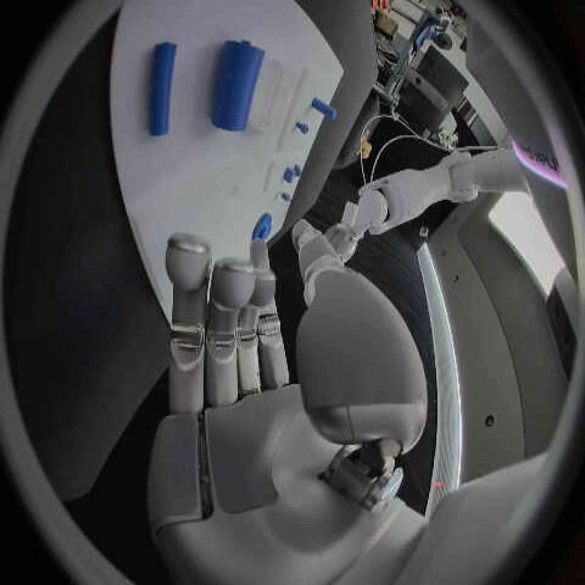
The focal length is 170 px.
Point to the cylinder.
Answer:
[237, 83]

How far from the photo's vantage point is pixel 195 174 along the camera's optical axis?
0.127m

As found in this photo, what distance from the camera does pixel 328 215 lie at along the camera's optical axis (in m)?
1.546

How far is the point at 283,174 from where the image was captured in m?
0.296

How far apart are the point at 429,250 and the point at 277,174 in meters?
3.240

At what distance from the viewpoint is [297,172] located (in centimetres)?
30.9

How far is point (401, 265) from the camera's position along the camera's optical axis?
182.6 cm

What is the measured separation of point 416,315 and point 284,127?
1935 mm

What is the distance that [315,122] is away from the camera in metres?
0.260

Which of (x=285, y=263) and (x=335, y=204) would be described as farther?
(x=335, y=204)

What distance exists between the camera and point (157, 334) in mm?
214

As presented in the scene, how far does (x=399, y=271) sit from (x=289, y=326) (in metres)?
1.610

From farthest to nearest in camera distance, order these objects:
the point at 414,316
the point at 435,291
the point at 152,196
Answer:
the point at 435,291
the point at 414,316
the point at 152,196

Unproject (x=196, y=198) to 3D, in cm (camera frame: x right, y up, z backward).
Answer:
(-9.5, 7.9, -14.5)

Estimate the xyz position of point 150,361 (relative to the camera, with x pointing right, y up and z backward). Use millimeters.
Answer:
(-250, -101, -226)

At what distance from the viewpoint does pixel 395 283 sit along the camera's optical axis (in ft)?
5.014

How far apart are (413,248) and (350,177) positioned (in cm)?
160.7

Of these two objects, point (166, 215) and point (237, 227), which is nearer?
point (166, 215)
